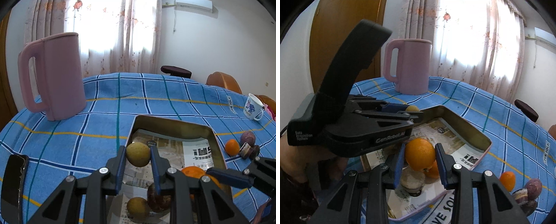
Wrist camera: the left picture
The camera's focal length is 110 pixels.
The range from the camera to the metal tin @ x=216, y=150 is 14.8 centimeters.
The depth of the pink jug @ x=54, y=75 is 19.2 centimeters.
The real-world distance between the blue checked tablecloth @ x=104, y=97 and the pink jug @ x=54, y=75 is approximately 17.3 centimeters.
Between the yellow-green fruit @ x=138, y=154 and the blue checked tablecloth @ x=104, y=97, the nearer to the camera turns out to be the yellow-green fruit.
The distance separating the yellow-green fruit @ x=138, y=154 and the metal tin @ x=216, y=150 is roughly 14.0 centimeters.
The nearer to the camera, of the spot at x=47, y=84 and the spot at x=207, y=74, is the spot at x=47, y=84.
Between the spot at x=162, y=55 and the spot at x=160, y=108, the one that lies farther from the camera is the spot at x=162, y=55.
